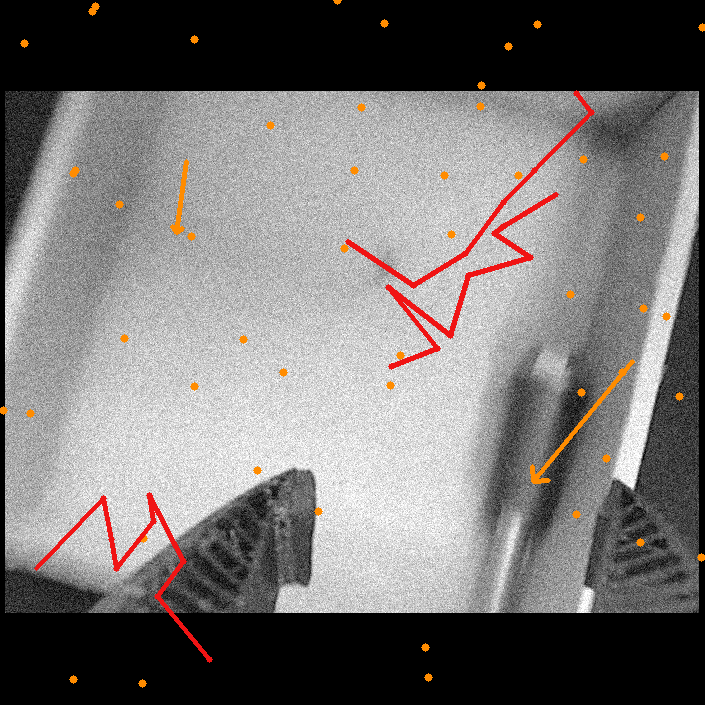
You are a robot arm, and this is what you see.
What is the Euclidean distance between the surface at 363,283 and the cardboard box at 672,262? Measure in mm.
About 75 millimetres.
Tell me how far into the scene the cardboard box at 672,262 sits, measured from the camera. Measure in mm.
164 millimetres, roughly.
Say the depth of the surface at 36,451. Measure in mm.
Around 182 millimetres.
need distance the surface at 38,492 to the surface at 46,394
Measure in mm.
~27 millimetres
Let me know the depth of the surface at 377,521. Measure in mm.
191 millimetres, roughly.
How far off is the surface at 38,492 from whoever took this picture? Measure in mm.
187 millimetres, roughly.
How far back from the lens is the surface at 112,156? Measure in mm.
Around 190 millimetres.
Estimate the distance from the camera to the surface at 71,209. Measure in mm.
Around 176 millimetres.
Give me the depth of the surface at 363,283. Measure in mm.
That's 197 millimetres.
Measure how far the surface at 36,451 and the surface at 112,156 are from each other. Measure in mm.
Just about 78 millimetres.
